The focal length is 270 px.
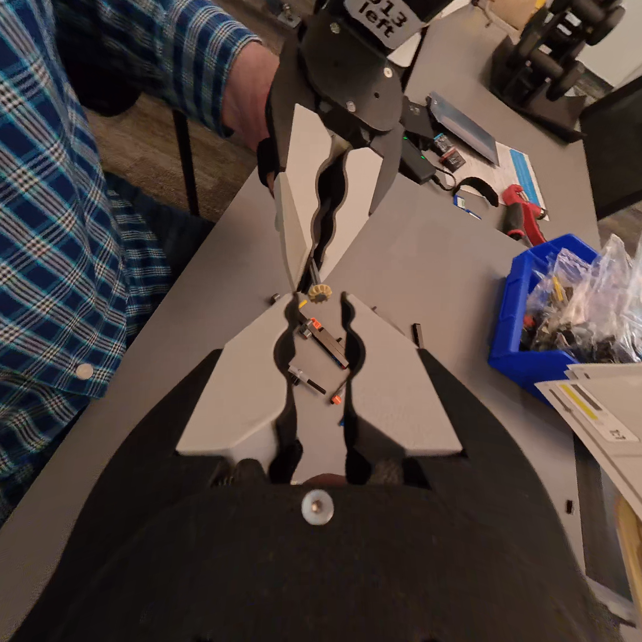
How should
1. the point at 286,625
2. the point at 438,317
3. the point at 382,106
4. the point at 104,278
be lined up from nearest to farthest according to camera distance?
the point at 286,625
the point at 382,106
the point at 104,278
the point at 438,317

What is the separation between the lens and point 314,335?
31.5cm

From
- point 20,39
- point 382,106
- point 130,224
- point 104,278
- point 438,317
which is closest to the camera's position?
point 20,39

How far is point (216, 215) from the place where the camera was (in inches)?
44.13

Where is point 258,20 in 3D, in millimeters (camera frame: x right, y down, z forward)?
(-396, -1909, 1712)

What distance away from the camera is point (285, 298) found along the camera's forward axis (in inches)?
4.84

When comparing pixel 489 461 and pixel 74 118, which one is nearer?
pixel 489 461

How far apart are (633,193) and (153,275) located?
1.155 m

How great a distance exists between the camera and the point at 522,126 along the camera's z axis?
0.747 metres

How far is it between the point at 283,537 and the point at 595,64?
5686 mm

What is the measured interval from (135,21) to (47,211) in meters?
0.194

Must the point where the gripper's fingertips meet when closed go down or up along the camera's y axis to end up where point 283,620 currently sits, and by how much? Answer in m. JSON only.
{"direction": "down", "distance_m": 0.057}

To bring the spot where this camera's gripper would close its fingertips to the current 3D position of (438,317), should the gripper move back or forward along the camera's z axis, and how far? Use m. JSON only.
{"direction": "forward", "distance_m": 0.240}

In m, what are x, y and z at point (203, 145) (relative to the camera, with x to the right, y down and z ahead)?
(-0.533, -0.796, 1.222)

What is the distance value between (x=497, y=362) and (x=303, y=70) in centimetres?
39.2

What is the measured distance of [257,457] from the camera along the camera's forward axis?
6.8 centimetres

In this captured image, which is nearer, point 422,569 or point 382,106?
point 422,569

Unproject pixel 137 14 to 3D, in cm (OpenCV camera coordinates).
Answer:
(-14.5, -24.2, 21.3)

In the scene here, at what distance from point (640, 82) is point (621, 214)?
218.9cm

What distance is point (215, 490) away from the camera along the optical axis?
5.2 centimetres

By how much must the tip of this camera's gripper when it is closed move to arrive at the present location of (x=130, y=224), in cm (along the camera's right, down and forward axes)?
(-21.3, -9.2, 14.8)

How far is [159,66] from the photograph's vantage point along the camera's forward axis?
9.36 inches

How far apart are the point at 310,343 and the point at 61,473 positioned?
23.9 centimetres

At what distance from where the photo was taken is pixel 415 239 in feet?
1.428

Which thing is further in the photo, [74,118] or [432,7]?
[74,118]

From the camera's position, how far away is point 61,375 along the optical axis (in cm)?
16.8

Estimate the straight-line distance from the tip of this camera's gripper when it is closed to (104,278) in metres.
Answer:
0.168
